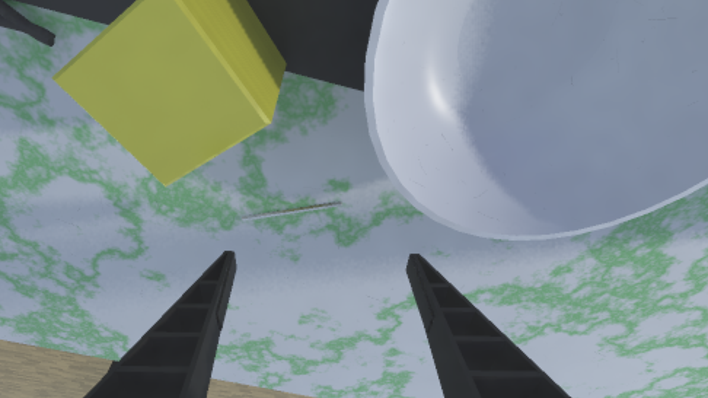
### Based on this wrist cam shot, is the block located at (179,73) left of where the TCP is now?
yes

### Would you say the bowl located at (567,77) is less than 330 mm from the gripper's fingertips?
yes

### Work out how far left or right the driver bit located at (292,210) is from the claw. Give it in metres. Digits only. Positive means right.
-0.016

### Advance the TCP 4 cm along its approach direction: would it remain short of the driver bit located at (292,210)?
yes

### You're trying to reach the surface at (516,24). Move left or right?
right

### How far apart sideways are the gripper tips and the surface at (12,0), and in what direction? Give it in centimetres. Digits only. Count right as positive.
-13.5

